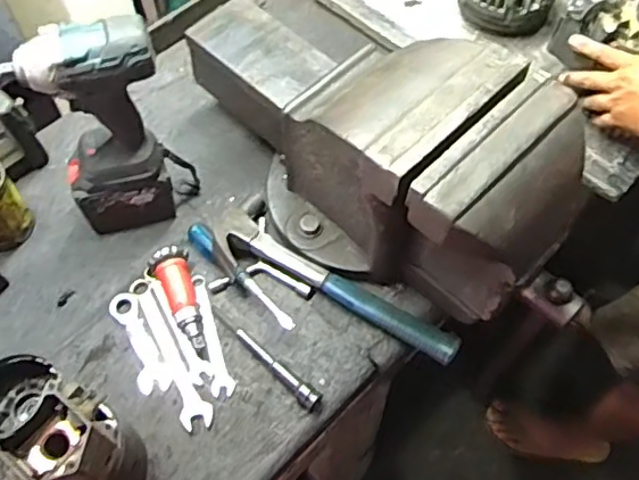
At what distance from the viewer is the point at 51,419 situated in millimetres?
529

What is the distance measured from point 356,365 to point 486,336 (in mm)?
930

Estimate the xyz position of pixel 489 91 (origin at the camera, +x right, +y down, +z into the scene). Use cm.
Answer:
(16.4, -14.3, 61.3)

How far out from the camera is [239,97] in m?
0.85

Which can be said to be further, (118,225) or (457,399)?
(457,399)

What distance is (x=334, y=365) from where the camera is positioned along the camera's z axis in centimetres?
75.8

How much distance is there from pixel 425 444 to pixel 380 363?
881 millimetres

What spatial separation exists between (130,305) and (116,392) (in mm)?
108

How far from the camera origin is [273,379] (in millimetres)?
750

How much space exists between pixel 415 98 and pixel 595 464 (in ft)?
3.94

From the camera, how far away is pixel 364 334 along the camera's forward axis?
77.7 centimetres

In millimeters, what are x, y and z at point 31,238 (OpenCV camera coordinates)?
(-381, -2, 841)

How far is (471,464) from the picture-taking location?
5.010 feet

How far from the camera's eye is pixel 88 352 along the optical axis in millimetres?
768

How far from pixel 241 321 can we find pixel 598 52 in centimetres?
57.3

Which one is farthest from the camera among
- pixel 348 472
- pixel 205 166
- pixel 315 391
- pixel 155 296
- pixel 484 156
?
pixel 348 472

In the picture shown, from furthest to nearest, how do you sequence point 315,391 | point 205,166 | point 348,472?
point 348,472
point 205,166
point 315,391

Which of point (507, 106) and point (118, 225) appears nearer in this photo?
point (507, 106)

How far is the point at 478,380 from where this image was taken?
1585mm

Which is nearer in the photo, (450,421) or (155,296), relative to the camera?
(155,296)

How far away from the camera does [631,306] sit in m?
1.04

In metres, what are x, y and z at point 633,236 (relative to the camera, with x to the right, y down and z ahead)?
(0.755, -0.010, 1.525)

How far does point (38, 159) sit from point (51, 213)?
0.290 feet
